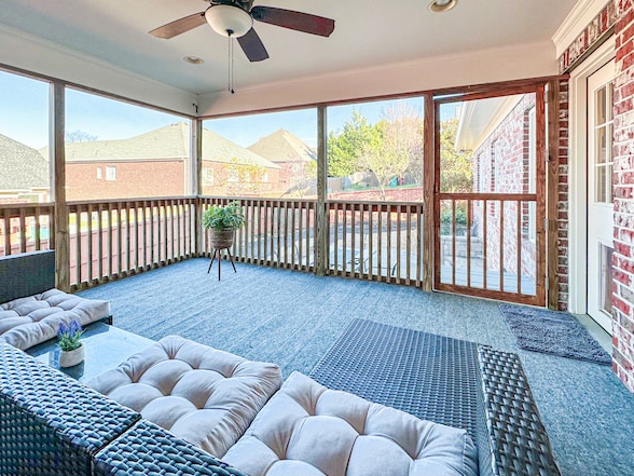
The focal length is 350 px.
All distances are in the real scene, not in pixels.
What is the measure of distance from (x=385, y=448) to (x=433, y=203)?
3.26 metres

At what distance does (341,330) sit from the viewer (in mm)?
2813

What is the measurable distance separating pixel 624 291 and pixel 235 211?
389 centimetres

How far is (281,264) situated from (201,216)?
5.35 ft

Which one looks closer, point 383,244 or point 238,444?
point 238,444

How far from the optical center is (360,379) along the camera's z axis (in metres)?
2.04

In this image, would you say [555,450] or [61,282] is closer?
[555,450]

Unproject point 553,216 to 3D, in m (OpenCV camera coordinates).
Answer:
(2.25, -0.21, 3.35)

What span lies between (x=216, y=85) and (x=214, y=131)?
749 millimetres

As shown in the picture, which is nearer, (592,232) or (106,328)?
(106,328)

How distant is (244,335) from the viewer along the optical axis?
2.73 metres

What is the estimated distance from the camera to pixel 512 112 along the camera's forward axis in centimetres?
372

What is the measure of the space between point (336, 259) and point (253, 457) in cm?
367

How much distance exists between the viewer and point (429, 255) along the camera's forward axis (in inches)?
158

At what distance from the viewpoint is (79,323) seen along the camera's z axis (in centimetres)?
211

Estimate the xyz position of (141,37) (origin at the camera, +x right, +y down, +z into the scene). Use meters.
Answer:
(-1.65, -1.89, 3.31)

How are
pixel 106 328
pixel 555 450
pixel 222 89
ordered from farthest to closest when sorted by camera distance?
pixel 222 89 > pixel 106 328 > pixel 555 450

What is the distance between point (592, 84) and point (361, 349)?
2.95 metres

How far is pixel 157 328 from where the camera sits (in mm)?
2836

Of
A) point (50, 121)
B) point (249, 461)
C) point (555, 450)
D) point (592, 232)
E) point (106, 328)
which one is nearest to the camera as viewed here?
point (249, 461)

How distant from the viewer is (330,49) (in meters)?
3.57

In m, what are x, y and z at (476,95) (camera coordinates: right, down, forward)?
(1.65, -1.48, 3.66)

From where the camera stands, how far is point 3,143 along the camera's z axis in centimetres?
332
